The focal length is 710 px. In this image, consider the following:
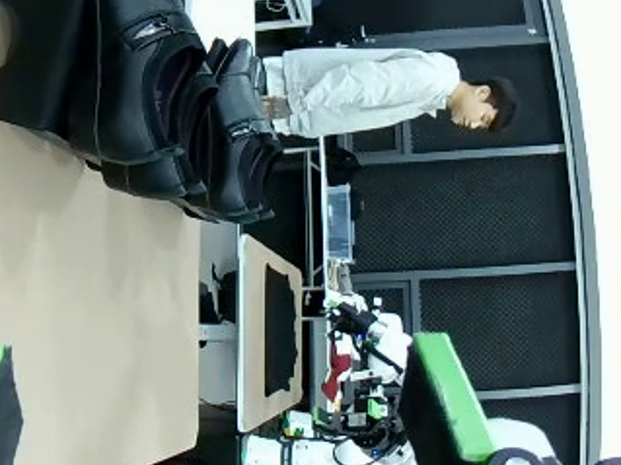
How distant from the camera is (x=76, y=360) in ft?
2.463

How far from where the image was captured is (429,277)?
5264 mm

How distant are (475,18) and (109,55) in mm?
5245

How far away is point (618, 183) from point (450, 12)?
1938 millimetres

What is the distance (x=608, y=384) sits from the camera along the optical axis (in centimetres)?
438.5

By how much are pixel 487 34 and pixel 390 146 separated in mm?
1182

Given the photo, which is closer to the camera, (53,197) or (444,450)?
(444,450)

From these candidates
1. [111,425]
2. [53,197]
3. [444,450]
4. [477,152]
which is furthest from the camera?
[477,152]

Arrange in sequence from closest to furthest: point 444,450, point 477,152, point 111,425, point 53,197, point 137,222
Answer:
point 444,450
point 53,197
point 111,425
point 137,222
point 477,152

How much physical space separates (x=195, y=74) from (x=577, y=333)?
4771mm

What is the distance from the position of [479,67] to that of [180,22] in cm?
506.2

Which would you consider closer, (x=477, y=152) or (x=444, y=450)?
(x=444, y=450)

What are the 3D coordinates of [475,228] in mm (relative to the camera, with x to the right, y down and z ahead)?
(1244, -15, 5221)

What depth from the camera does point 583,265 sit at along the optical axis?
4790mm

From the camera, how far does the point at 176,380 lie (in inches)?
43.08

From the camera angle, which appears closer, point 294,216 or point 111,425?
point 111,425

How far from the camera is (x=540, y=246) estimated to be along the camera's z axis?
5.044 meters

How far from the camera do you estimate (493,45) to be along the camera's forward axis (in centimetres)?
530.1

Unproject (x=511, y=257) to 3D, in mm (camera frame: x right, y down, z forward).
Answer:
(1486, 204, 5105)

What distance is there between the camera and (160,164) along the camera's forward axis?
657mm

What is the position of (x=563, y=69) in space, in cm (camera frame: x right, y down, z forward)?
(189.3, -115.6, 491.0)

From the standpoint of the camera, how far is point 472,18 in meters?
5.384

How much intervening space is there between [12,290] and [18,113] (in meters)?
0.168
